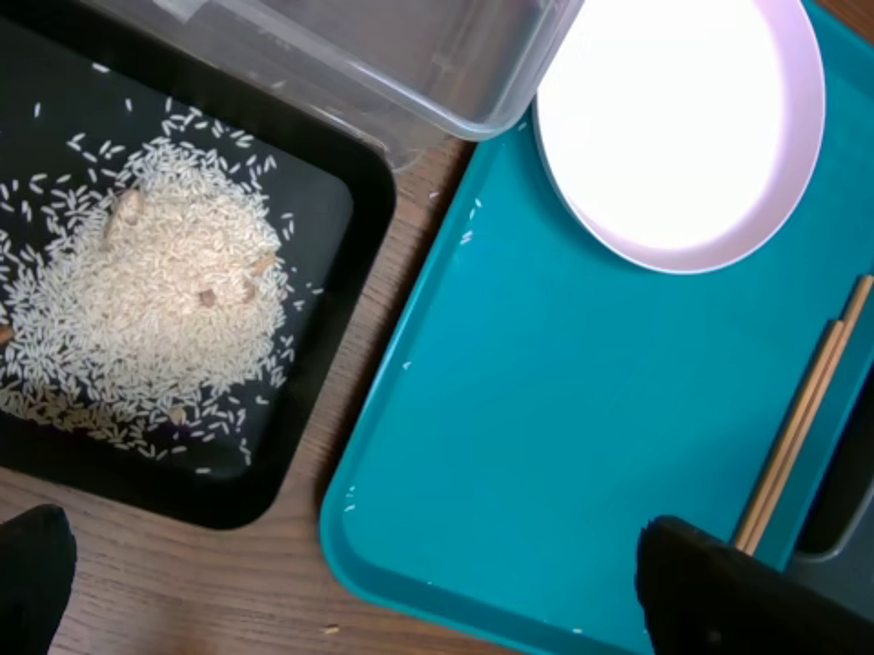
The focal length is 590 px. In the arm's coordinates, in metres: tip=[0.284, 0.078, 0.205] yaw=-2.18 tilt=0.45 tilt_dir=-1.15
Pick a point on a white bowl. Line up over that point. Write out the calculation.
White bowl: pixel (681, 97)
Spot straight below the gripper: (255, 365)
Gap right in the picture ≈ 0.247 m
Gap up in the picture ≈ 0.153 m
Picture right, in the arm's axes = (cos(yaw), sin(yaw)) = (cos(-2.18), sin(-2.18)) = (-0.572, -0.820)
Picture up, in the arm's axes = (-sin(yaw), cos(yaw)) = (0.820, -0.572)
Move = gap right * picture right + gap up * picture up = 0.247 * (-0.572, -0.820) + 0.153 * (0.820, -0.572) = (-0.016, -0.290) m
Goal = tip + move = (0.284, 0.078) + (-0.016, -0.290) = (0.268, -0.212) m
Length of the move = sqrt((-0.016)^2 + (-0.290)^2) = 0.290 m
Lined up to begin with (within 0.02 m)? 0.290 >= 0.02, so no
